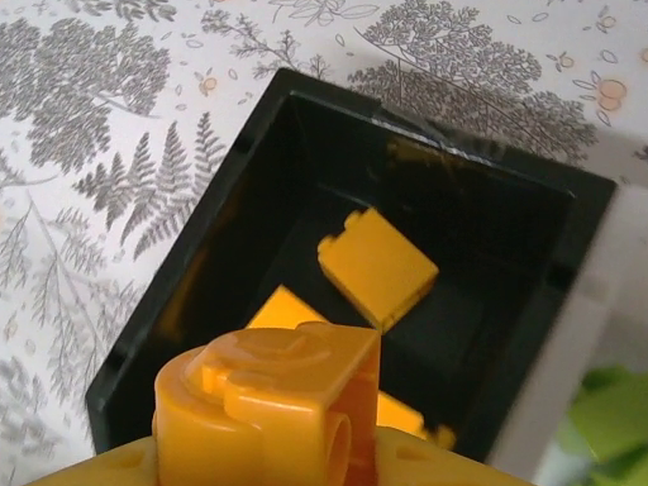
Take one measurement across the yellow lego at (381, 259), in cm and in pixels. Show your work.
Physical size ≈ 3.4 cm
Opposite edges: (344, 295), (405, 238)
Apparent size = √((405 - 344)² + (295 - 238)²) = 83 px
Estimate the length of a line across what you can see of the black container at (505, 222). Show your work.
Physical size ≈ 11.7 cm
Opposite edges: (182, 232), (515, 395)
Apparent size = √((515 - 182)² + (395 - 232)²) = 371 px
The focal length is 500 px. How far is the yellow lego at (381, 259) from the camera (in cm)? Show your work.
Distance = focal length × physical size / apparent size = 500 × 3.4 / 83 = 20.5 cm
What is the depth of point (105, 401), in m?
0.168
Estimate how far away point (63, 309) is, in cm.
27.1
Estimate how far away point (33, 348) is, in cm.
27.0
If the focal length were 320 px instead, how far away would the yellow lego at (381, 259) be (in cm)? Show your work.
Distance = focal length × physical size / apparent size = 320 × 3.4 / 83 = 13.1 cm
